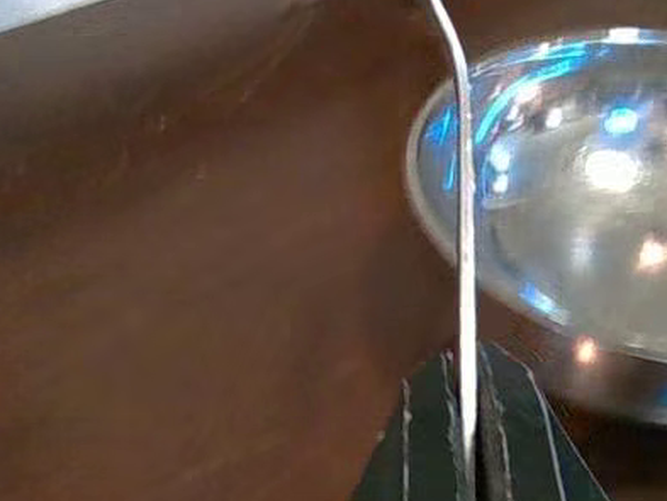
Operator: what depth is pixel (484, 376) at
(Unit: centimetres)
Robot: ~8.9 centimetres
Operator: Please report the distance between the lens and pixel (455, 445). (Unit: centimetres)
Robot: ~7.8 centimetres
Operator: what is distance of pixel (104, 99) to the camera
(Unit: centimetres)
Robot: ~44.1 centimetres
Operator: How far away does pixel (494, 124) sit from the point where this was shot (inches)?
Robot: ~10.7 inches
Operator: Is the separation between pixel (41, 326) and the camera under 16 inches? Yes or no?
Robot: yes
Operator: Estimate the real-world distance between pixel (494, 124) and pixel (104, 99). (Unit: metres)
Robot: ~0.266 metres
